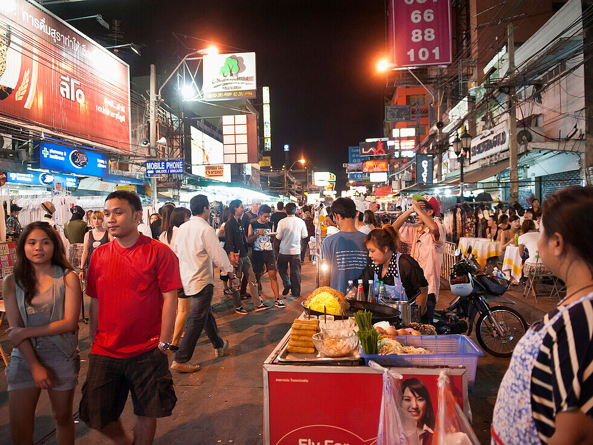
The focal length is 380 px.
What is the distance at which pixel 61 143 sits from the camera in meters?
13.6

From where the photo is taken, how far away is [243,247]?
848cm

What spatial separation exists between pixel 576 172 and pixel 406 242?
11057mm

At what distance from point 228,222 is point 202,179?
894 inches

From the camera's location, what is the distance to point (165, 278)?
2.90m

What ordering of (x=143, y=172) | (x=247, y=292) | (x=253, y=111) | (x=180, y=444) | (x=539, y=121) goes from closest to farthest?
(x=180, y=444), (x=247, y=292), (x=539, y=121), (x=143, y=172), (x=253, y=111)

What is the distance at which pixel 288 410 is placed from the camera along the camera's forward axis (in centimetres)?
269

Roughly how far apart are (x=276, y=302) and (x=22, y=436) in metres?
6.26

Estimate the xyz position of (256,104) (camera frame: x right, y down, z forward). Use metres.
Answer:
(-6.13, -18.07, 59.03)

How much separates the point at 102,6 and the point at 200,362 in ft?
74.8

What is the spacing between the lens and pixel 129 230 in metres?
2.88

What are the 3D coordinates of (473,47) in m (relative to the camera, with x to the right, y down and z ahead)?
(10.44, -10.37, 22.80)

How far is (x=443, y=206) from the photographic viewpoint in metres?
23.5

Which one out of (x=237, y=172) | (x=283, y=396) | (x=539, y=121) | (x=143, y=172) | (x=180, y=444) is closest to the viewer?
(x=283, y=396)

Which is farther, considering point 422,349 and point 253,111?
point 253,111

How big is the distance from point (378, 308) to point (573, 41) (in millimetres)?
14615

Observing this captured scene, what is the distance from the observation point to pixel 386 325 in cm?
326

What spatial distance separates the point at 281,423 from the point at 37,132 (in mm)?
13493

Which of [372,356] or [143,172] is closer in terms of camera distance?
[372,356]

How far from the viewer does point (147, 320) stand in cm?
285

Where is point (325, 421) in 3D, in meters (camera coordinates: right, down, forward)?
(0.20, 1.38, 2.66)

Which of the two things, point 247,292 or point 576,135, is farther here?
point 576,135

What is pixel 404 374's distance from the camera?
8.52 ft
